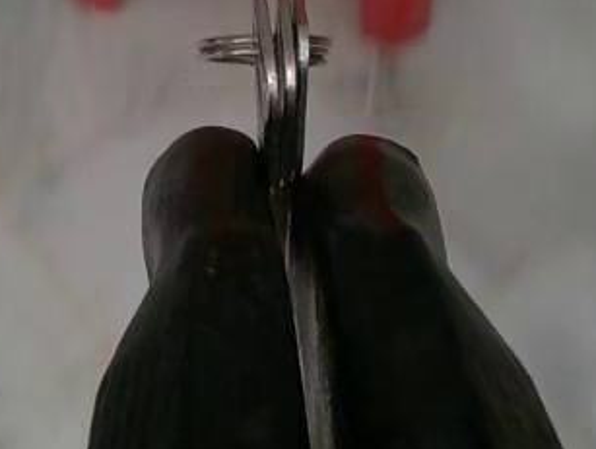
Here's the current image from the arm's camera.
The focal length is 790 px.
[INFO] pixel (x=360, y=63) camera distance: 28.7 in
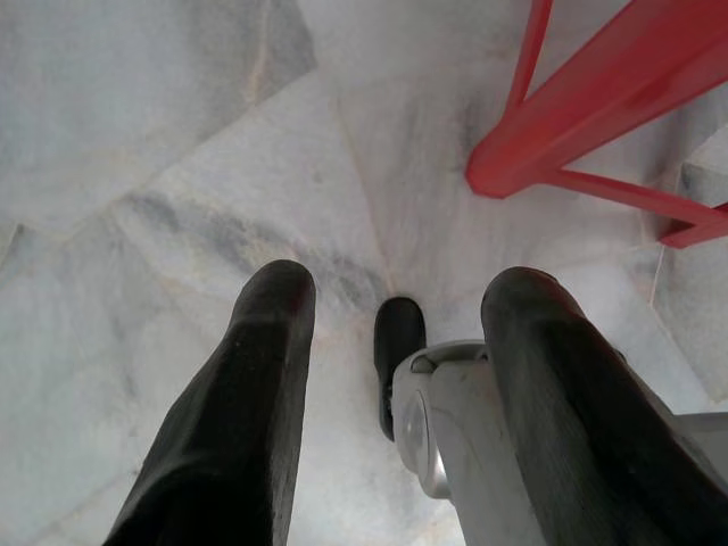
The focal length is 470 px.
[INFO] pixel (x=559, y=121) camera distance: 16.5 in
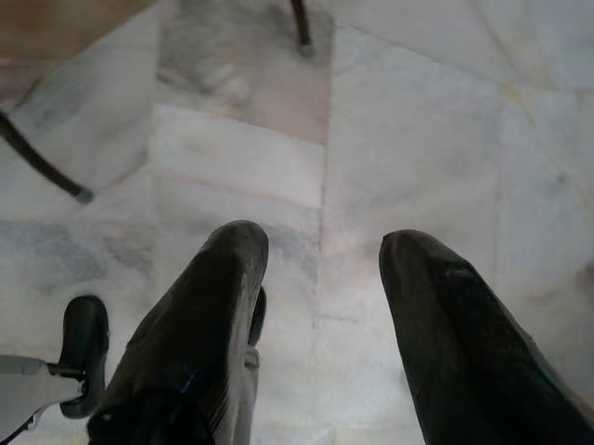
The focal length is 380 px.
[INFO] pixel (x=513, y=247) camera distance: 27.4 in
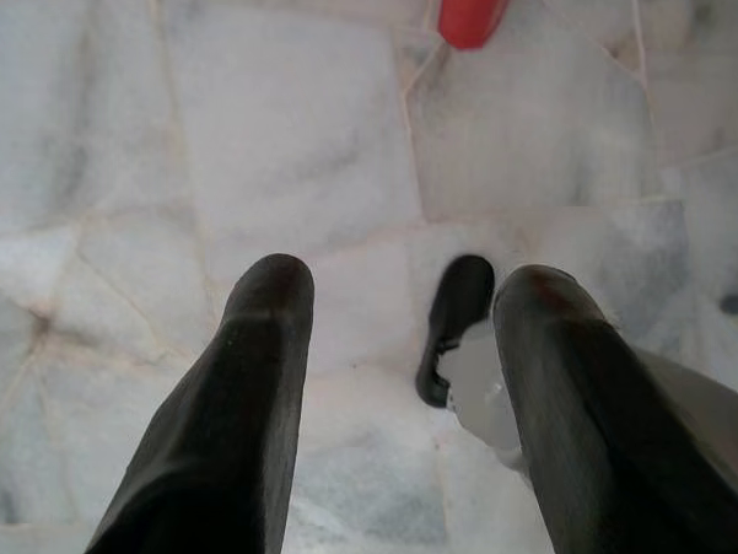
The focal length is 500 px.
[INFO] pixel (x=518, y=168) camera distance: 25.4 in
